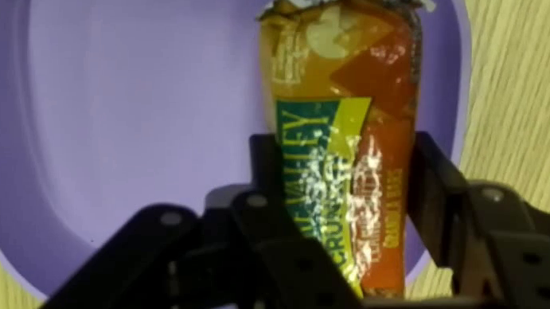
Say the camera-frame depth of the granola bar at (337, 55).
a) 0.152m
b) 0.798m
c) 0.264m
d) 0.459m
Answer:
a
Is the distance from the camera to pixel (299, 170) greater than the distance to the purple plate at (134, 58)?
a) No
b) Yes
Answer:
a
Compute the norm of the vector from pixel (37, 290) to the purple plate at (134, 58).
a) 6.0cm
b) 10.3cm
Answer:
b
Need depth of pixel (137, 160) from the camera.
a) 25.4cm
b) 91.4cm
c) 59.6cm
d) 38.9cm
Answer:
a
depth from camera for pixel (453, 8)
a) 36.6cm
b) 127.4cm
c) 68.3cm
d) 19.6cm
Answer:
d
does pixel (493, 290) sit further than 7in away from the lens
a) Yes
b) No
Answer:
b
